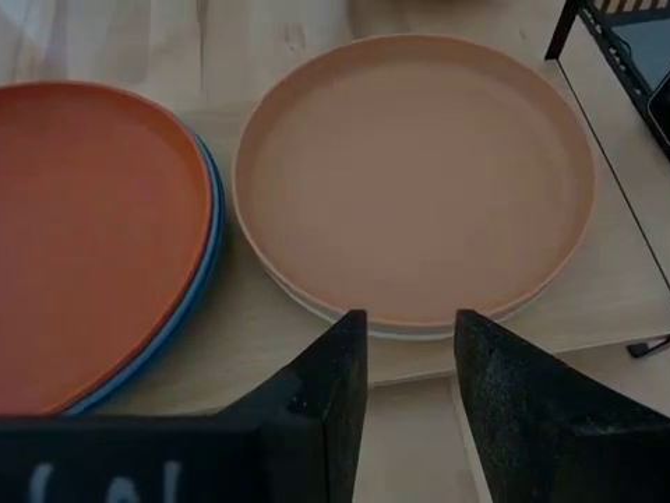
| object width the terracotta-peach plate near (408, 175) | 18 centimeters |
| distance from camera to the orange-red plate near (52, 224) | 23 centimeters |
